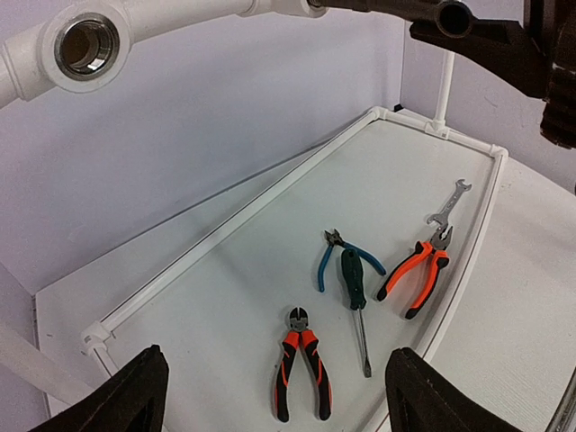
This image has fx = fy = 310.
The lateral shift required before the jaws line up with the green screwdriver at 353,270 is 10.7 cm to the right.
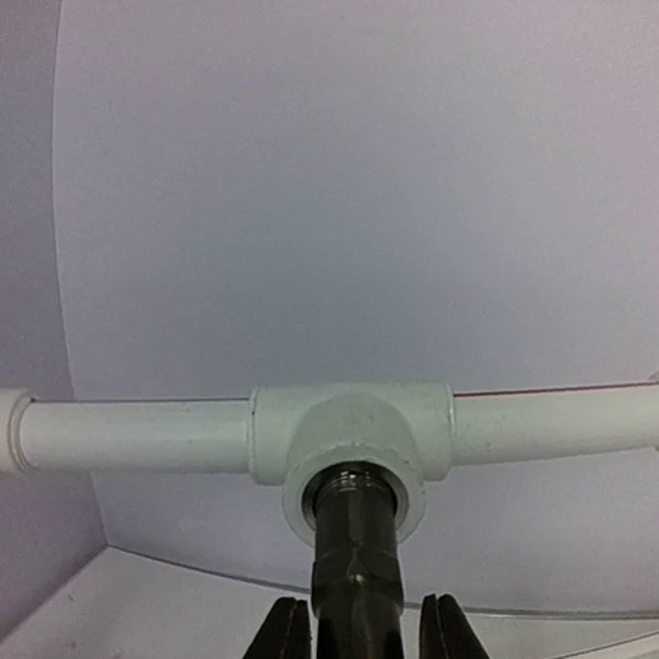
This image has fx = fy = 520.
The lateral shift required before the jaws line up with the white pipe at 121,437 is 7.7 cm to the left.
